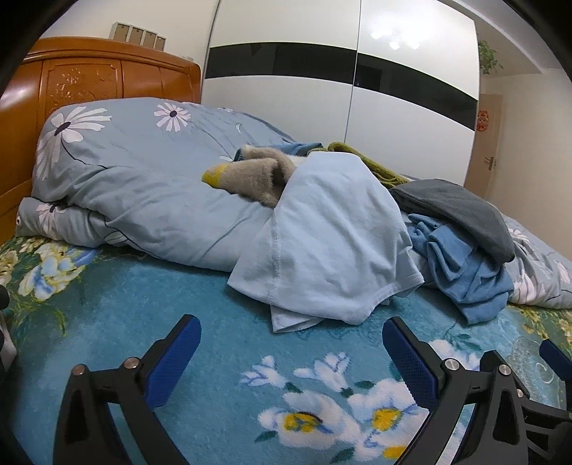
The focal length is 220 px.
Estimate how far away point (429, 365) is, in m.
0.064
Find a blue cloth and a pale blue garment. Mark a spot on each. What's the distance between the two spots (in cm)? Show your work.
Blue cloth: at (477, 272), depth ≈ 20.5 cm
Pale blue garment: at (330, 254), depth ≈ 21.2 cm
Gap in the image plane ≈ 20.4 cm
Depth gap = 21.2 − 20.5 = 0.7 cm
Straight-line distance = √(gap in the image plane² + depth gap²) = √(20.4² + 0.7²) = 20.4 cm
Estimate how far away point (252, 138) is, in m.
0.793
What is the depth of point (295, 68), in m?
1.089
